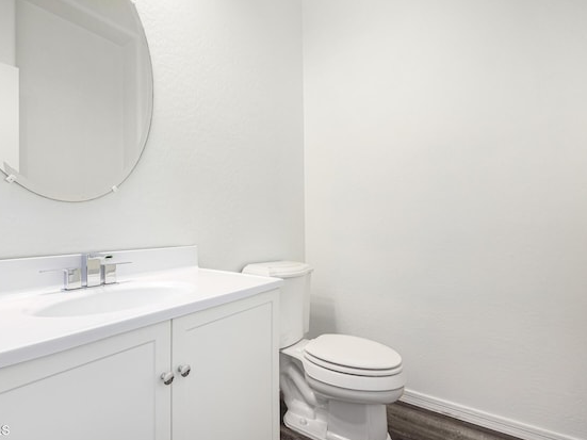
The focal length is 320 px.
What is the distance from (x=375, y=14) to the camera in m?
2.00

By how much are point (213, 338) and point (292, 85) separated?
5.89ft

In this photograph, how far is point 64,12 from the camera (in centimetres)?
106

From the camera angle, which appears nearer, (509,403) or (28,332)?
(28,332)

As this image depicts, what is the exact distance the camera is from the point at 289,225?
210cm

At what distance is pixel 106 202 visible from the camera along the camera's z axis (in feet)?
3.74

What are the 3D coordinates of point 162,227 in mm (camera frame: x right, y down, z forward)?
(-550, 32, 1314)

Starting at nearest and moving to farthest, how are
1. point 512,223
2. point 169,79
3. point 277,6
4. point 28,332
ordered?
1. point 28,332
2. point 169,79
3. point 512,223
4. point 277,6

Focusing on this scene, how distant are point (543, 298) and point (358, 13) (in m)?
1.89

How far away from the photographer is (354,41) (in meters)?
2.07

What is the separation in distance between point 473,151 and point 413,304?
34.4 inches

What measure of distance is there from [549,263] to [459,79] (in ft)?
3.29

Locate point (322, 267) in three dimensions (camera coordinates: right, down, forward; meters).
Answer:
(0.19, 0.33, 2.19)

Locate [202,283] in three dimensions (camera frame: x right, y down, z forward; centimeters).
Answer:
(-31, 22, 109)

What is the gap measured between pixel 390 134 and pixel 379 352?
1216 mm

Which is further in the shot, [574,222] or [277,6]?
[277,6]

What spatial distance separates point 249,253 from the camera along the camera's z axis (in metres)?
1.76

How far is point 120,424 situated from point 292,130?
185 cm

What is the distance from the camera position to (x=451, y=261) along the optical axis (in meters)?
1.76

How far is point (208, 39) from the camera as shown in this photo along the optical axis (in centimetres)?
155

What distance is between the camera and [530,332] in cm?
157

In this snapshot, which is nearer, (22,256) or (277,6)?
(22,256)

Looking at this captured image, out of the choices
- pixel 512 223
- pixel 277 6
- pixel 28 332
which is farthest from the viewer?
pixel 277 6
